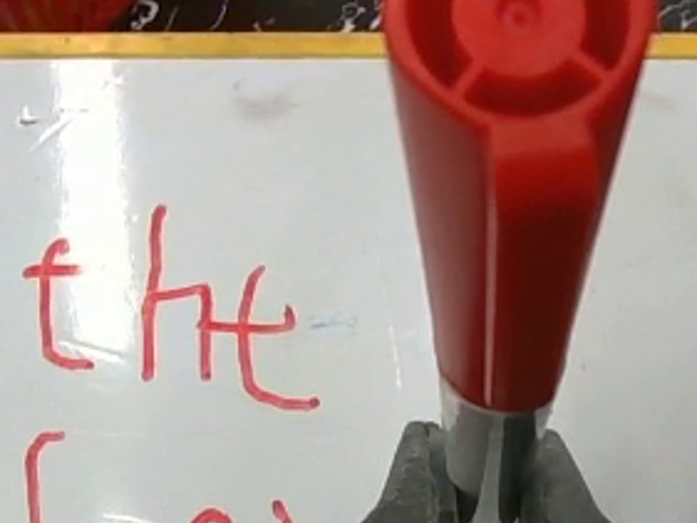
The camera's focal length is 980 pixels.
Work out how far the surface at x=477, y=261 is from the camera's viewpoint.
The depth is 60 millimeters.
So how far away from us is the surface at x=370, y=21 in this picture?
Depth: 524 millimeters.
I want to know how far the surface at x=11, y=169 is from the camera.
Depth: 238 millimeters.
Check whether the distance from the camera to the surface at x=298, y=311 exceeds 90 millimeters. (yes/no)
Yes.
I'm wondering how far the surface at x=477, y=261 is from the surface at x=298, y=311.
Approximately 153 millimeters.
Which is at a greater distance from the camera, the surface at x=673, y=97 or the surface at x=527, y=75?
My answer is the surface at x=673, y=97.
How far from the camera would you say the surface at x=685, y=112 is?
It's about 206 millimeters away.
